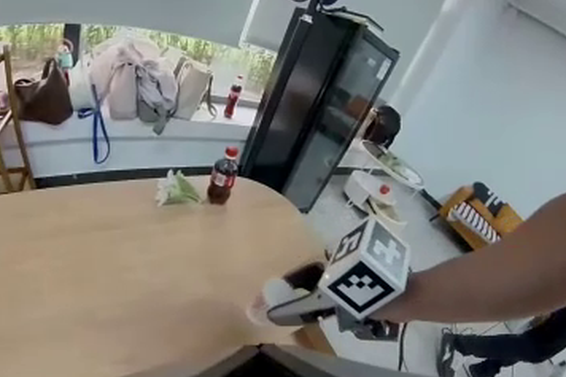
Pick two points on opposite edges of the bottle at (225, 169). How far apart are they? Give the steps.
True span ≈ 15.4 cm
Opposite edges: (214, 202), (233, 146)
Apparent span = sqrt((233 - 214)^2 + (202 - 146)^2) = 59 px
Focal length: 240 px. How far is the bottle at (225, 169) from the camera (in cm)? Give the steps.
Distance = focal length * true span / apparent span = 240 * 15.4 / 59 = 62.6 cm
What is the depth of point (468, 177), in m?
2.275
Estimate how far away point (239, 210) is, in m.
0.655
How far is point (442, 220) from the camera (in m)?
2.433
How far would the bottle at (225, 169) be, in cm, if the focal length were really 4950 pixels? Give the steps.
Distance = focal length * true span / apparent span = 4950 * 15.4 / 59 = 1292.0 cm
